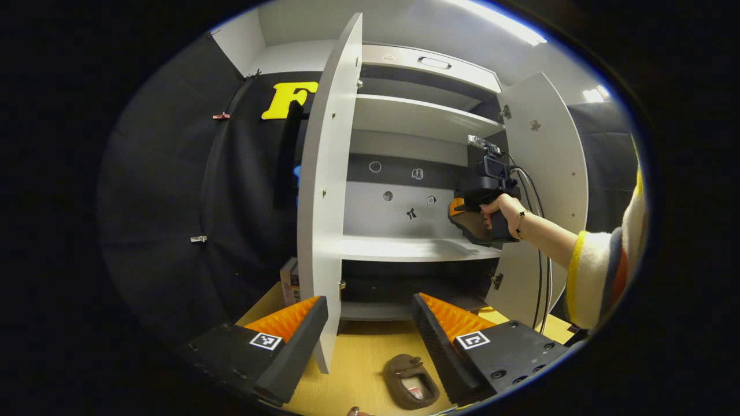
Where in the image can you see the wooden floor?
(358, 358)

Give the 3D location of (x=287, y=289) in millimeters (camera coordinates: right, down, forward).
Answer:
(-257, 277, 487)

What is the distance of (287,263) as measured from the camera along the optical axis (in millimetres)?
550

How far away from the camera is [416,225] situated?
714mm

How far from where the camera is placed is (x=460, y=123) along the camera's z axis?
502 millimetres

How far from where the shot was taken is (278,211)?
838 millimetres

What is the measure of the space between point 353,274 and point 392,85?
83.7 cm

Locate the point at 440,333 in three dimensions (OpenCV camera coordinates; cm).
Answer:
(4.1, 8.1, 7.9)

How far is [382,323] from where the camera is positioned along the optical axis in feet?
1.696

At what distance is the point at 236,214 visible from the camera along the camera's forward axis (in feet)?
2.470

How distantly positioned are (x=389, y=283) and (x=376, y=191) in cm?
39.0

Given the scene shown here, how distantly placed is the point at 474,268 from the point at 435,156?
1.702ft

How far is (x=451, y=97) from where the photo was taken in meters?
0.565

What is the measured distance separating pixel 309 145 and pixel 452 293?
637 mm

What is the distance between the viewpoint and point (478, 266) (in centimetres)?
55.3

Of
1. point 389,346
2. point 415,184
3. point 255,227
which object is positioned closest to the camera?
point 389,346

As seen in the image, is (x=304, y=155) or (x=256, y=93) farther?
(x=256, y=93)

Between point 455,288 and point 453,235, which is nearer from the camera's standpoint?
point 455,288
